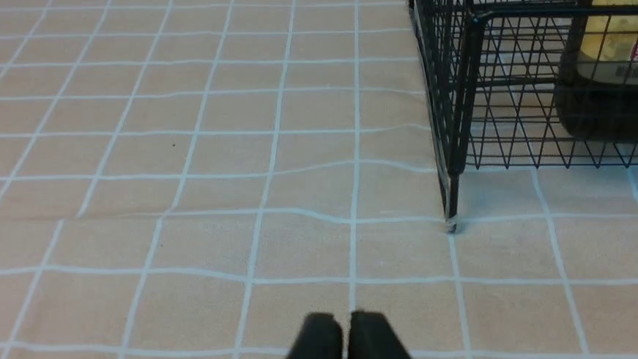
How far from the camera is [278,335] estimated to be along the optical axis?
293 millimetres

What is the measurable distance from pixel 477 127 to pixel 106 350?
0.779 feet

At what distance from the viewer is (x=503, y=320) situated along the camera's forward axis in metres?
0.293

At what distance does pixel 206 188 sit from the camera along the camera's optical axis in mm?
372

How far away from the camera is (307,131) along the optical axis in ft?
1.339

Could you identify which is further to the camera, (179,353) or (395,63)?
(395,63)

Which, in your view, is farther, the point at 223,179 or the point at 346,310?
the point at 223,179

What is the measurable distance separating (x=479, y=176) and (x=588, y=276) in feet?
0.272

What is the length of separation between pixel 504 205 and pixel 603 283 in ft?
0.211

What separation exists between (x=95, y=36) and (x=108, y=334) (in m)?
0.291

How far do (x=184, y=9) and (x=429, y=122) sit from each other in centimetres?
24.4

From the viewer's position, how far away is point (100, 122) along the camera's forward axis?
42.8cm

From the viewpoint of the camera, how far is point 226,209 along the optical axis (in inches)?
14.09

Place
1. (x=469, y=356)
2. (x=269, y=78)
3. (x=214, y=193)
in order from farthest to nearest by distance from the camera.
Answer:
(x=269, y=78) > (x=214, y=193) > (x=469, y=356)

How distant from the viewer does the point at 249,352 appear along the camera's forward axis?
0.287 metres

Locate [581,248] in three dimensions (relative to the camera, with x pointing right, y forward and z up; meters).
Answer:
(0.129, 0.322, -0.034)

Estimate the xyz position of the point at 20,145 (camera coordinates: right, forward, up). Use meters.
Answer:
(-0.185, 0.415, 0.021)

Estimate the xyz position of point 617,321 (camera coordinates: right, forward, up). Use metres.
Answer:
(0.132, 0.289, -0.063)

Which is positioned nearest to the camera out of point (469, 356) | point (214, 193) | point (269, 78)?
point (469, 356)

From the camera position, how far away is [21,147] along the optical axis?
414mm

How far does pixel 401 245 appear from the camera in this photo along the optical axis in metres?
0.331

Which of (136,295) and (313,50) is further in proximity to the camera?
(313,50)

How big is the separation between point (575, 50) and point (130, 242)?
0.239 m
